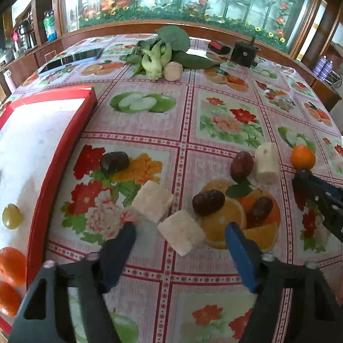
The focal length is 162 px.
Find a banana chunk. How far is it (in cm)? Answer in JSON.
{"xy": [181, 232], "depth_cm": 10.2}
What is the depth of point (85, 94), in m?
0.155
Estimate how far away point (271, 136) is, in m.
0.191
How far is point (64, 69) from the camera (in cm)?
22.9
